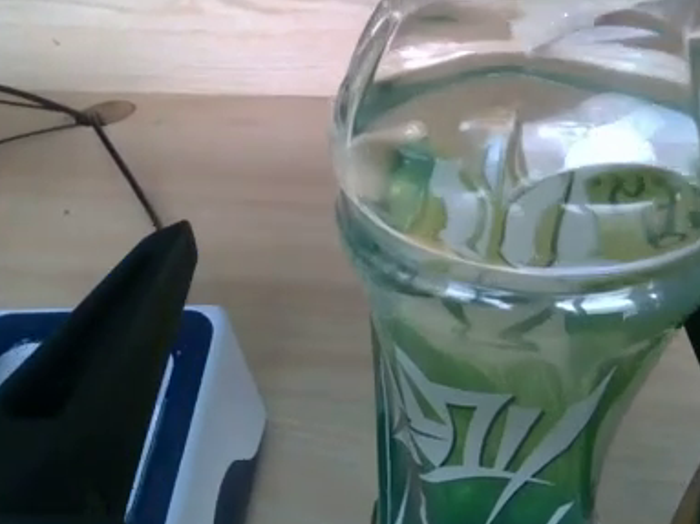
[INFO] measured depth of pixel 302,241: 0.361 m.
[INFO] pixel 329,322 distance from viewpoint: 0.307 m.
[INFO] depth separation pixel 183,501 to pixel 214,128: 0.315 m.
